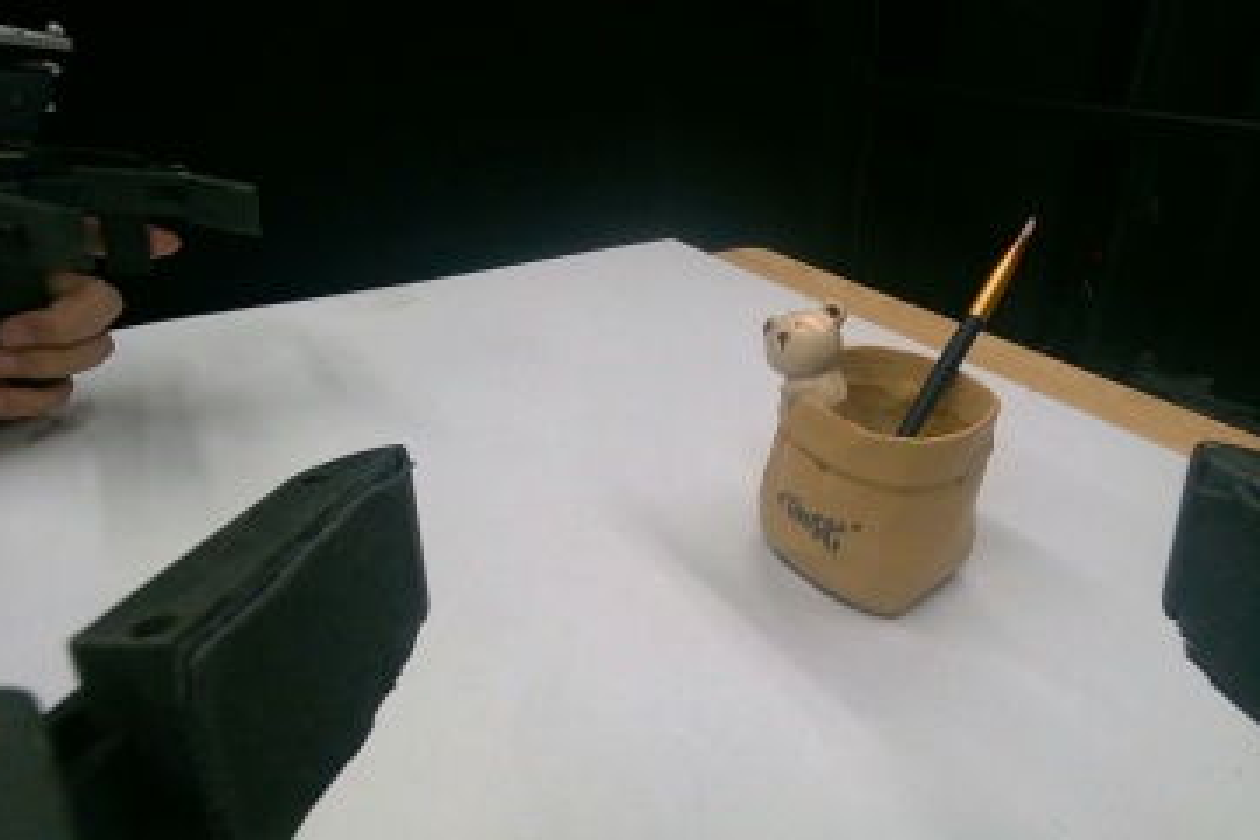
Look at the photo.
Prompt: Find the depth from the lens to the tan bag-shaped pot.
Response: 0.257 m

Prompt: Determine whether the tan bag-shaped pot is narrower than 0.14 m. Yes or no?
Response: Yes

